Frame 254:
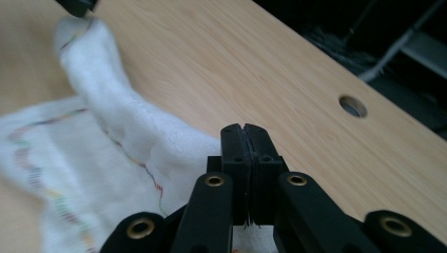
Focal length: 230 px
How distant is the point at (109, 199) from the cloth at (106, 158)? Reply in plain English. roughly 0.041 metres
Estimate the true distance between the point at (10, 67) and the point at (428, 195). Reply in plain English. Around 0.528 metres, point to point.
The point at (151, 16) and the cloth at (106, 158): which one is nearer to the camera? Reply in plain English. The nearer one is the cloth at (106, 158).
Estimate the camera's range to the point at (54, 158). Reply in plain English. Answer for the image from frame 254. About 0.209 metres.
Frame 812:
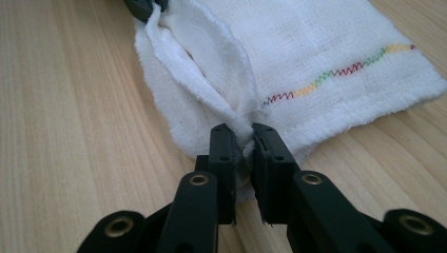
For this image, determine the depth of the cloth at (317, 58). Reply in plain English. 0.106 metres, roughly.
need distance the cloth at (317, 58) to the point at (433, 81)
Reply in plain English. Approximately 0.052 metres.
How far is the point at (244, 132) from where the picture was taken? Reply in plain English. I'd estimate 0.088 metres.
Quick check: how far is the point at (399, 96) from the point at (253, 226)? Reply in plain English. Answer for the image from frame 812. That's roughly 0.087 metres.
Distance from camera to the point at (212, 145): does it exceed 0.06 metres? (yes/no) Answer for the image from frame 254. yes
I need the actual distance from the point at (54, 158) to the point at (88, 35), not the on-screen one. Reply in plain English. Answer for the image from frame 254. Straight line: 0.118 metres.
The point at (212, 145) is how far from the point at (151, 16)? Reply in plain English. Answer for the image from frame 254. About 0.346 metres.
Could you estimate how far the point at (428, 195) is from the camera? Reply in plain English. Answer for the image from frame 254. The camera is 0.289 metres from the point at (428, 195).
